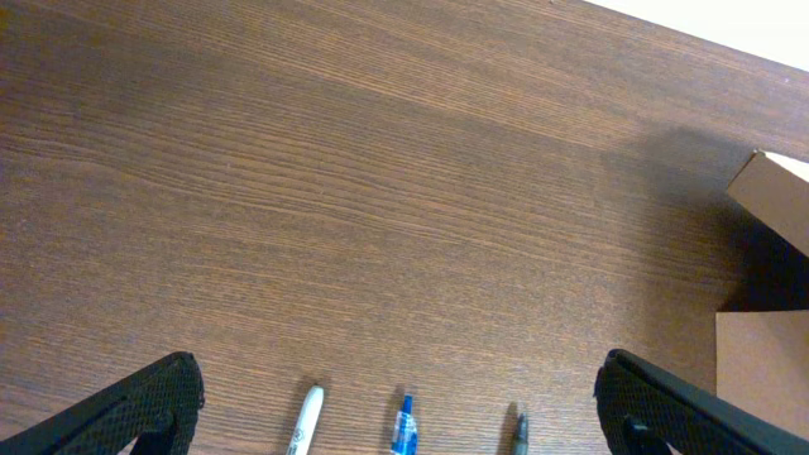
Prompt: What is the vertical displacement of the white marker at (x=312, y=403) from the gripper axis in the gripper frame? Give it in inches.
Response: Jog 5.2 in down.

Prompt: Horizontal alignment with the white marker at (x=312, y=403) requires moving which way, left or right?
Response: I'd say left.

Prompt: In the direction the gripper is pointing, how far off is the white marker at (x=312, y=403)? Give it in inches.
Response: 4.1 in.

